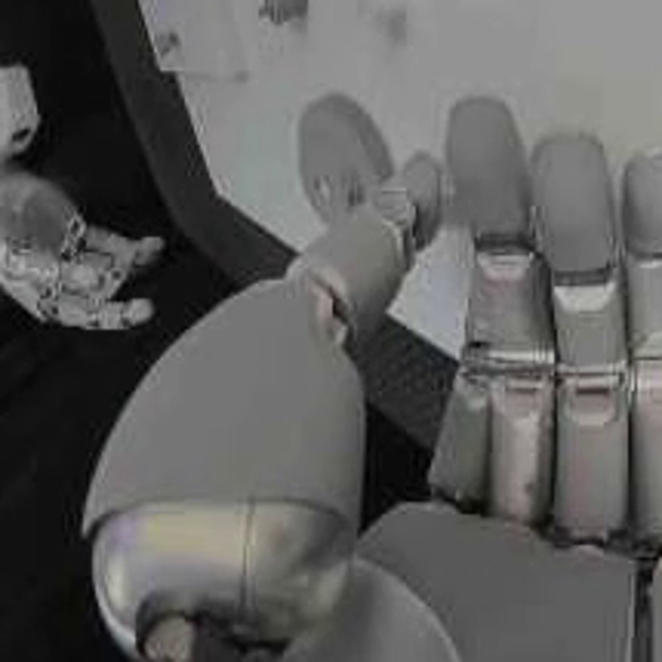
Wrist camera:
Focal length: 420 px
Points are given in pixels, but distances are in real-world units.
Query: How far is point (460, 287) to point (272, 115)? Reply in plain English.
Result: My estimate is 0.135 m.
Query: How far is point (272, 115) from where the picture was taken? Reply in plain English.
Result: Maybe 0.230 m.
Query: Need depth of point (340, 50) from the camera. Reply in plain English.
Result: Point (340, 50) sits about 0.159 m away.
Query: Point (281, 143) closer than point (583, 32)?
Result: nope
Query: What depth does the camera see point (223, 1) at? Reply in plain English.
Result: 0.197 m from the camera.
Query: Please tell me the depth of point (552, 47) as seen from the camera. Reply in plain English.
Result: 0.091 m or so.
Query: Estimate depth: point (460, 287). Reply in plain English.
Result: 0.176 m or so.
